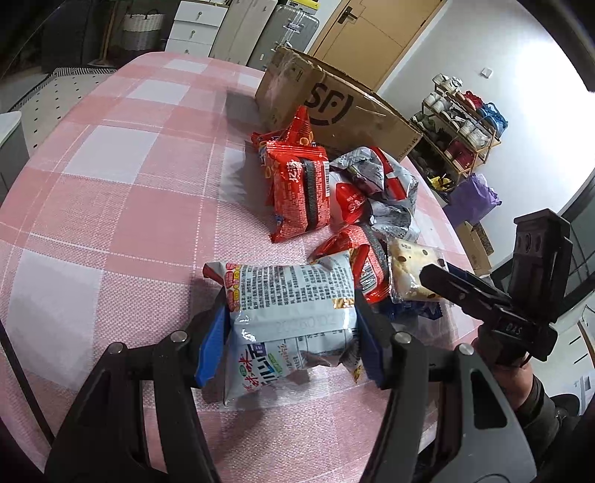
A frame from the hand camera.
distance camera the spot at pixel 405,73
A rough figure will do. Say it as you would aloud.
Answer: Seventy-seven inches.
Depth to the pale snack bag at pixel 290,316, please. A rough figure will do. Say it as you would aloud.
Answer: Four inches.
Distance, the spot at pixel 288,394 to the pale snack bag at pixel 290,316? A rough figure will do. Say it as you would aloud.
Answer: Three inches.
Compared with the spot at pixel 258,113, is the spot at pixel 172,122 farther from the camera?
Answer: No.
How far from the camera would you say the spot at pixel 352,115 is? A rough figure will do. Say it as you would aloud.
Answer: Nine inches.
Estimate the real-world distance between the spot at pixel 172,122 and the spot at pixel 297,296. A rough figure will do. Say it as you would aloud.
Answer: Ten inches.
